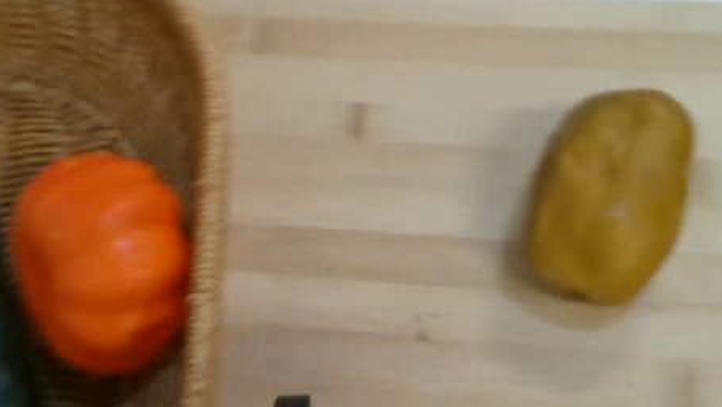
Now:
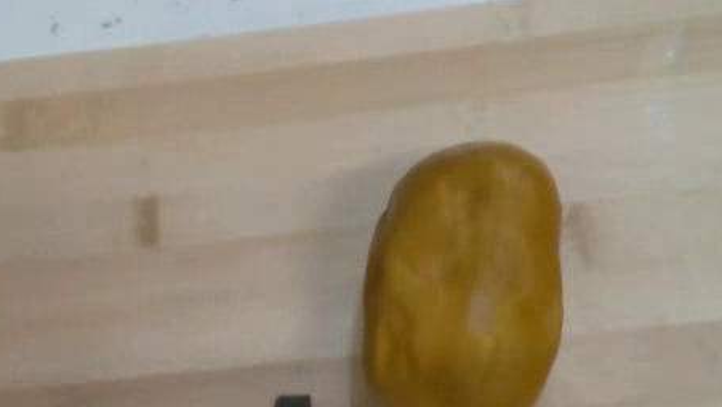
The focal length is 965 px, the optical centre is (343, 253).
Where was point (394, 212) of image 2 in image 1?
[566, 126]
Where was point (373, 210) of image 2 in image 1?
[536, 139]
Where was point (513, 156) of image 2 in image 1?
[666, 100]
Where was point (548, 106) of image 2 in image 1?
[688, 84]
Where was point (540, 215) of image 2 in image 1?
[679, 142]
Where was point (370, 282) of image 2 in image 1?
[540, 173]
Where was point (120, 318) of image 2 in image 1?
[329, 185]
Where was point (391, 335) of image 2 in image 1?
[553, 209]
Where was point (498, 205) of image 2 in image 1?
[649, 129]
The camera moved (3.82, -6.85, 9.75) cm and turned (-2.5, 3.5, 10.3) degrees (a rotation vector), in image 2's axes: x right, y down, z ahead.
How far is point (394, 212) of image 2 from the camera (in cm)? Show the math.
Same point in image 1: (566, 126)
Lens distortion: small
Corrected for the turn = (566, 126) rotated by (2.5, -3.5, -10.3) degrees = (477, 52)
Parallax in y = 52 - 212 = -160 px
Pixels from centre = 52 - 253 = -201 px
Depth = (focal length * move down - pixels from centre * move ahead) / parallax = (965 * (-6.85) - (-201) * 9.75) / (-160) = (-6610.25 - (-1959.75)) / (-160) = -4650.5 / (-160) = 29.1 cm
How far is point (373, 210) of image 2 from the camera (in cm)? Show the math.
Same point in image 1: (536, 139)
Lens distortion: small
Corrected for the turn = (536, 139) rotated by (2.5, -3.5, -10.3) degrees = (450, 70)
Parallax in y = 70 - 210 = -140 px
Pixels from centre = 70 - 253 = -183 px
Depth = (focal length * move down - pixels from centre * move ahead) / parallax = (965 * (-6.85) - (-183) * 9.75) / (-140) = (-6610.25 - (-1784.25)) / (-140) = -4826 / (-140) = 34.5 cm
